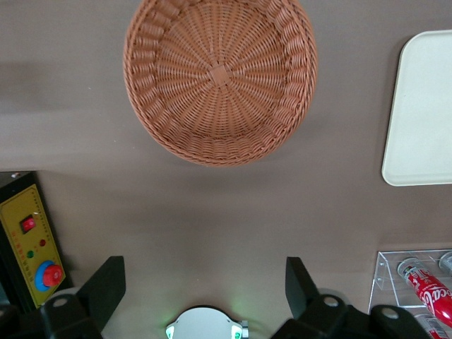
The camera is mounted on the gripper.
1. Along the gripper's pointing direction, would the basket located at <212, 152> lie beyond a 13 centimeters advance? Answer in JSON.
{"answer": true}
